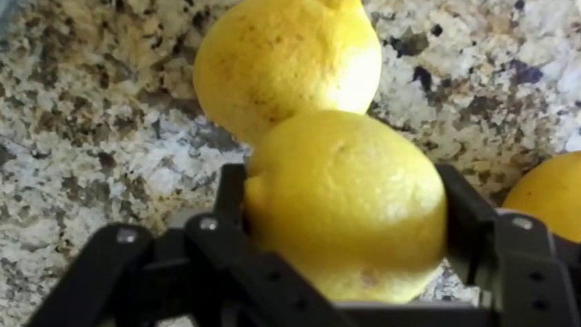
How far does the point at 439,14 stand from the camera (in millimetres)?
223

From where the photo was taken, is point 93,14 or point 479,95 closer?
point 93,14

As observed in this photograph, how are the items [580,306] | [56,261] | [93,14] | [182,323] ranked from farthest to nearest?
[182,323]
[56,261]
[93,14]
[580,306]

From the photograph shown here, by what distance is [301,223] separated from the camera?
0.13 m

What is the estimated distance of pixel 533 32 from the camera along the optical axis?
0.23 meters

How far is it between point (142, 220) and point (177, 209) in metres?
0.02

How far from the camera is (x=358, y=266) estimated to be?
0.14 m

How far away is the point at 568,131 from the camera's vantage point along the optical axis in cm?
25.1

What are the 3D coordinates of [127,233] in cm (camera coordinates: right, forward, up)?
(-3.7, 11.2, -1.6)

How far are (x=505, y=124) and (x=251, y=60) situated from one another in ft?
0.46

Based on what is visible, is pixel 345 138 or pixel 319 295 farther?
pixel 345 138

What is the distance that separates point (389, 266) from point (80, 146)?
0.16 m

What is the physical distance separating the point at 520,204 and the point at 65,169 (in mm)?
207

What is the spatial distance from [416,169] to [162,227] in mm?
145

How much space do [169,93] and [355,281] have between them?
0.421 feet

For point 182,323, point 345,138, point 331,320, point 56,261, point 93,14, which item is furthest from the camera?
point 182,323

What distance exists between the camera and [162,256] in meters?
0.12

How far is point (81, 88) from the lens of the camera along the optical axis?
0.713 feet

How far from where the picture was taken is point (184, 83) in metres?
0.22

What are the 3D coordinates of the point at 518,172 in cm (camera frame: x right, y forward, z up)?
(11.0, 25.7, -0.4)

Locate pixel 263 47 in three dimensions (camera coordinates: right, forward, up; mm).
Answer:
(-9, 165, 38)

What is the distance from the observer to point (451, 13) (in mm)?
224
